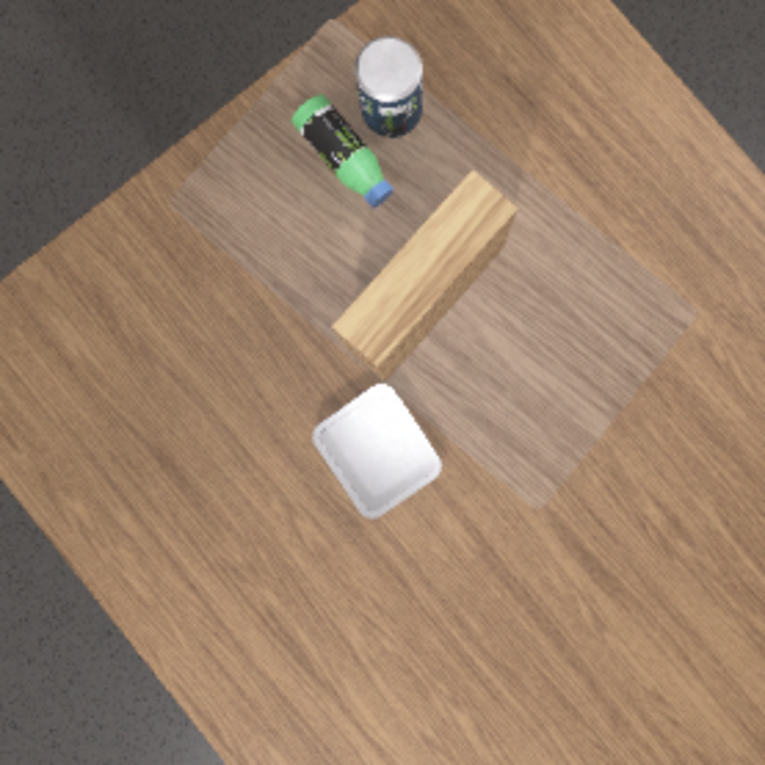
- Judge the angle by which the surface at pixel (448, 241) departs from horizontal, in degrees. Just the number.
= 0
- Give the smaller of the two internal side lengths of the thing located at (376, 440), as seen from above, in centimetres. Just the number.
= 8.4
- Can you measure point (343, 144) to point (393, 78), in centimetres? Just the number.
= 10.3
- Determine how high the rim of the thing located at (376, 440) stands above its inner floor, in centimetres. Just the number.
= 1.2
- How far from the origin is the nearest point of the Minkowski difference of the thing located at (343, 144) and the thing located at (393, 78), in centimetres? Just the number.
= 1.8
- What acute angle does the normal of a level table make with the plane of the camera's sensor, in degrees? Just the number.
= 85
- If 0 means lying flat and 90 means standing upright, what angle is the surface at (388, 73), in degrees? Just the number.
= 0
